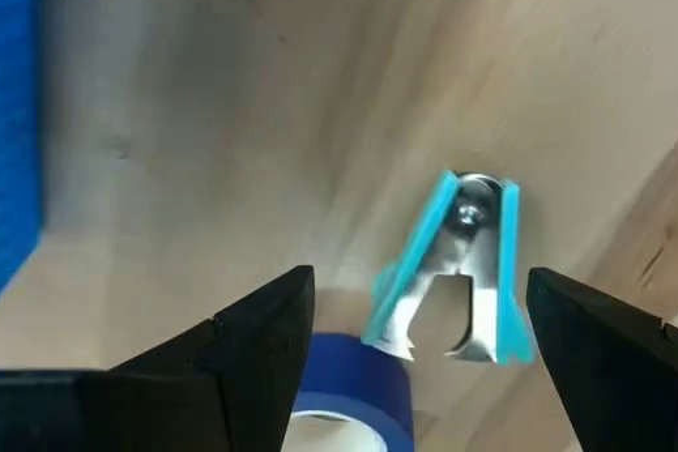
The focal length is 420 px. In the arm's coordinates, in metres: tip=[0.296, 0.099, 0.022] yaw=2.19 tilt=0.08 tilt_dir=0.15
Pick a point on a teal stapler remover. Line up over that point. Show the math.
Teal stapler remover: pixel (482, 250)
Spot straight below the gripper: (421, 262)
Error right in the picture ≈ 0.017 m
Error up in the picture ≈ 0.005 m
Picture right, in the arm's axes = (cos(yaw), sin(yaw)) = (cos(2.19), sin(2.19)) = (-0.580, 0.814)
Picture up, in the arm's axes = (-sin(yaw), cos(yaw)) = (-0.814, -0.580)
Move = error right * picture right + error up * picture up = 0.017 * (-0.580, 0.814) + 0.005 * (-0.814, -0.580) = (-0.014, 0.011) m
New position = tip + move = (0.296, 0.099) + (-0.014, 0.011) = (0.282, 0.110) m
Distance to move = sqrt((-0.014)^2 + 0.011^2) = 0.018 m
Already lined up (within 0.02 m)? 0.018 < 0.02, so yes
